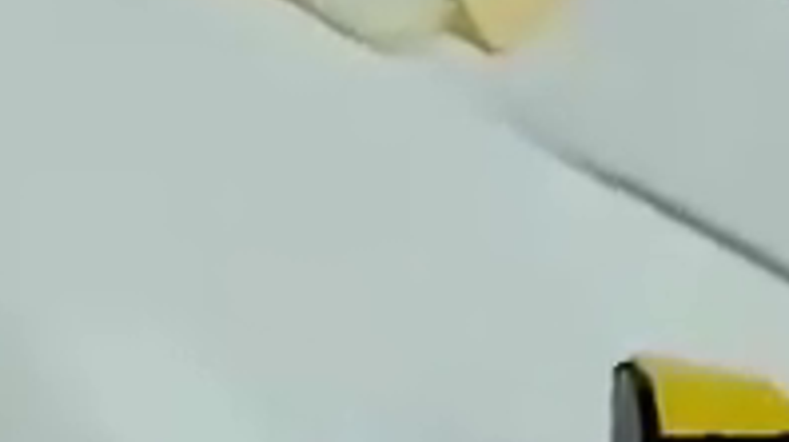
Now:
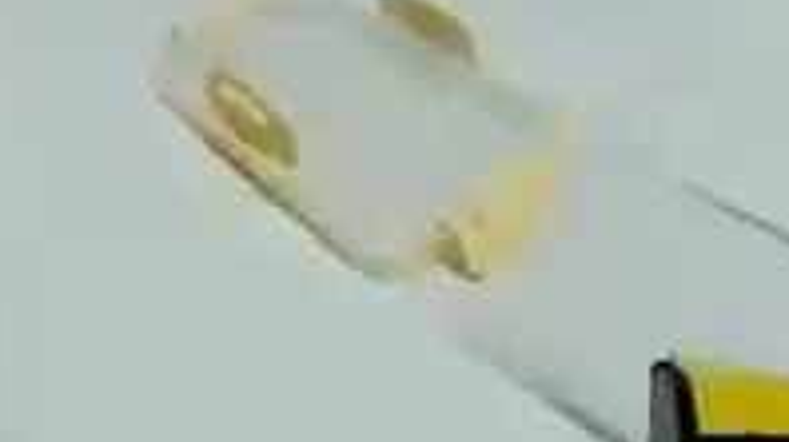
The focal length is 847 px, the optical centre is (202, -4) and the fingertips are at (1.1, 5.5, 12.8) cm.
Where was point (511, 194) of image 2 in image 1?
out of view
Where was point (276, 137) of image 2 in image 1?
out of view
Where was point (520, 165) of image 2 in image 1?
out of view
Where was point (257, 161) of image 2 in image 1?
out of view
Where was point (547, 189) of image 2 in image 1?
out of view
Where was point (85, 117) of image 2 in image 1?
out of view
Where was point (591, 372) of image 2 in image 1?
[616, 140]
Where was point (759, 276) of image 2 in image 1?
[783, 44]
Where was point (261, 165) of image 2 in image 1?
out of view
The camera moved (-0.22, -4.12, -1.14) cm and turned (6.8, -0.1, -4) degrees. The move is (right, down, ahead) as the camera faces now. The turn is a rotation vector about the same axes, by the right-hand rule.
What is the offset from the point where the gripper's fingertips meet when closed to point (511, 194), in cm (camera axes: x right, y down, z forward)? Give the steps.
Match in image 1: out of view, so can't triangulate
Depth ≈ 29.6 cm
Right of the camera ≈ 11.5 cm
Down from the camera ≈ 7.4 cm
From the fingertips = (right, down, depth) - fingertips = (11.5, 7.4, 29.6) - (1.1, 5.5, 12.8) = (10.4, 1.9, 16.8) cm
Between the fingers? no
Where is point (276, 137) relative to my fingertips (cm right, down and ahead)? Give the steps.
Match in image 1: out of view, so can't triangulate
Depth ≈ 30.7 cm
Right of the camera = (x - centre x) * depth / focal length = (276 - 202) * 30.7 / 847 = 2.7 cm
Down from the camera = (y - centre y) * depth / focal length = (137 - (-4)) * 30.7 / 847 = 5.1 cm
From the fingertips = (right, down, depth) - fingertips = (2.7, 5.1, 30.7) - (1.1, 5.5, 12.8) = (1.6, -0.4, 17.9) cm
Between the fingers? no
